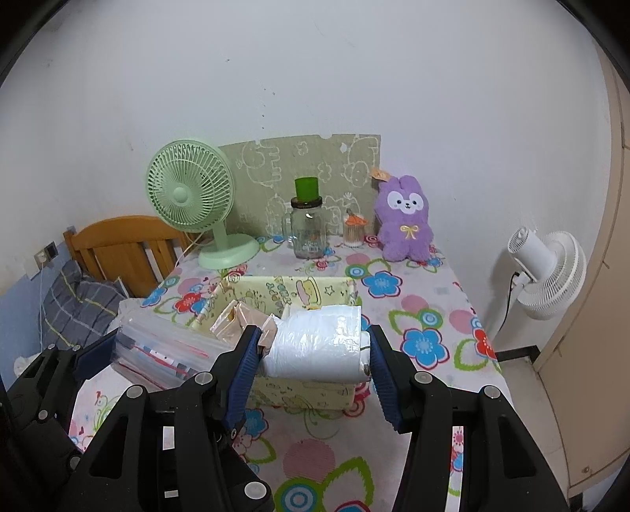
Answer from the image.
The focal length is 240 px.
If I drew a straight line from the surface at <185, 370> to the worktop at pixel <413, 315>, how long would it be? It's about 376 mm.
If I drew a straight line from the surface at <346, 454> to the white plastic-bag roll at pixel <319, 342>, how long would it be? It's about 209 mm.
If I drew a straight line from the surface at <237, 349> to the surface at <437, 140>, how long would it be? It's about 665 mm.
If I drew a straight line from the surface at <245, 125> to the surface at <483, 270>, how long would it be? It's about 874 mm.
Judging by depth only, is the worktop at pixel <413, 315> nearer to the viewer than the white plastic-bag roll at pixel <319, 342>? no
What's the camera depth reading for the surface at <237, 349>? Depth: 94 mm.
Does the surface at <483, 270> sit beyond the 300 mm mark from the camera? yes
